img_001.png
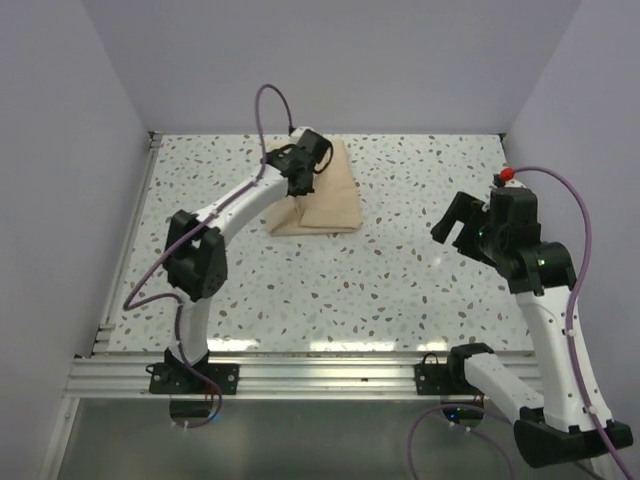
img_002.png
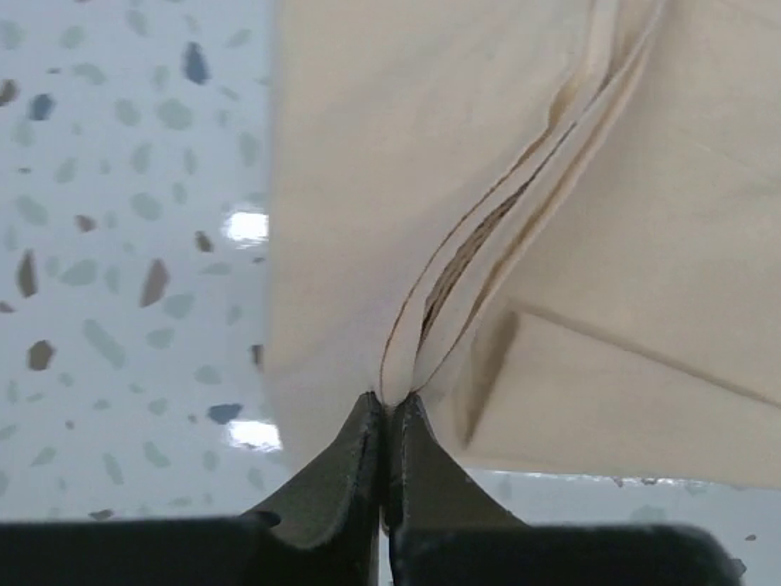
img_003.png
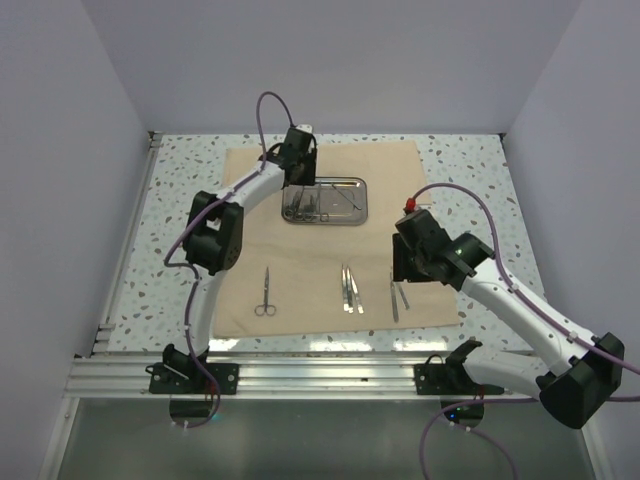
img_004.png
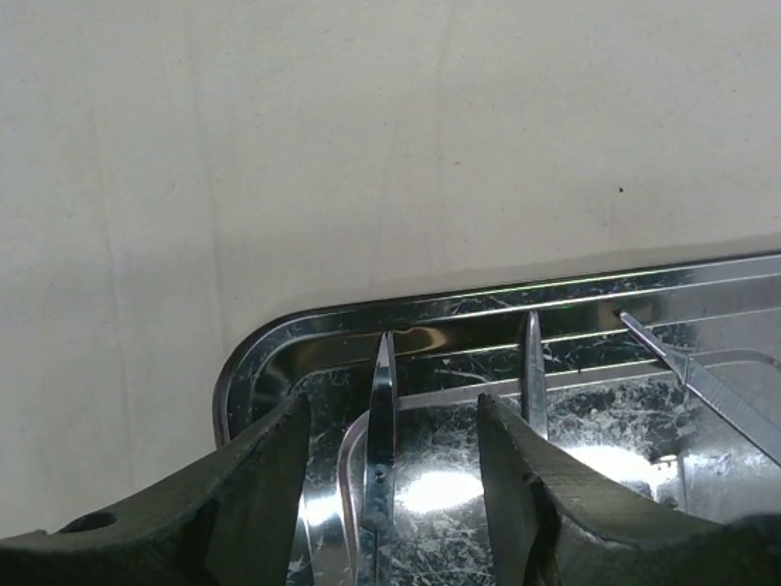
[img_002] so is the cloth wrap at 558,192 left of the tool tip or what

nope

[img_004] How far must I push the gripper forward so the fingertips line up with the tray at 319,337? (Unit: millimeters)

36 mm

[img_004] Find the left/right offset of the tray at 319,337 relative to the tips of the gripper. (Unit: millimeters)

left: 27 mm

